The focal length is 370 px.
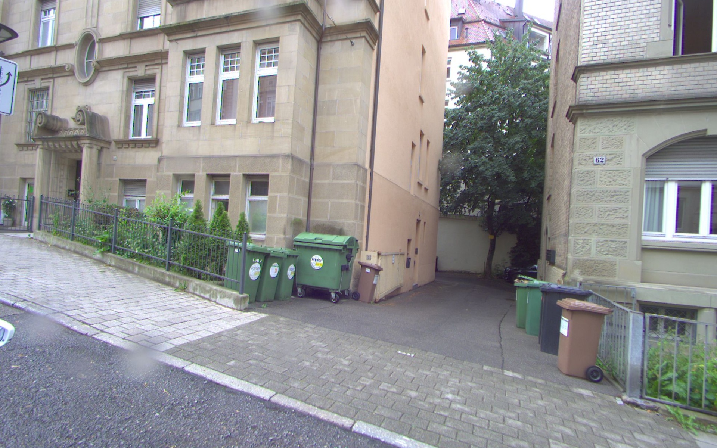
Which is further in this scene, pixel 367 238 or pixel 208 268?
pixel 367 238

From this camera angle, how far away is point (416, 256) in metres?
16.1

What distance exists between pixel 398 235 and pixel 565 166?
17.7 feet

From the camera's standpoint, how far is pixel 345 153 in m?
9.16

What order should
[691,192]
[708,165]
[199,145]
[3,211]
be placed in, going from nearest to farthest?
1. [708,165]
2. [199,145]
3. [691,192]
4. [3,211]

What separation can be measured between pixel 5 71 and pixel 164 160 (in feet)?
11.0

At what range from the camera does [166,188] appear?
31.8 ft

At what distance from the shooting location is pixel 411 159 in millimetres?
14278

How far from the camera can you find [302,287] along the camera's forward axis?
8.32 meters

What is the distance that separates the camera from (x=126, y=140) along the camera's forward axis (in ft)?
38.1

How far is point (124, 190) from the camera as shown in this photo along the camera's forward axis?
11898mm

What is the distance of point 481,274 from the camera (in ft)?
83.6

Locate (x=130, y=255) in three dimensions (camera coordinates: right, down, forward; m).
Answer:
(-5.13, 0.47, 8.21)

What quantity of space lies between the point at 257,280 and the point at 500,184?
15.4 metres

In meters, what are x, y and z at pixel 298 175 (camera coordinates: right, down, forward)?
(-1.47, -1.35, 8.79)

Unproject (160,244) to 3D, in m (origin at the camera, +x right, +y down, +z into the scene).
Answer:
(-4.31, 0.21, 7.93)

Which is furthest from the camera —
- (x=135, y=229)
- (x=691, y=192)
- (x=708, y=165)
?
(x=691, y=192)

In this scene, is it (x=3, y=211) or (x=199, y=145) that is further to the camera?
(x=3, y=211)

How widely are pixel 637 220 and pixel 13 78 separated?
12162 millimetres

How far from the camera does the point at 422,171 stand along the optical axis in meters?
16.1

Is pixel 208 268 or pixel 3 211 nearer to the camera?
pixel 208 268

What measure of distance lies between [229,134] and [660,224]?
958 centimetres

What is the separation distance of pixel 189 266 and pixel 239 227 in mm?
2164
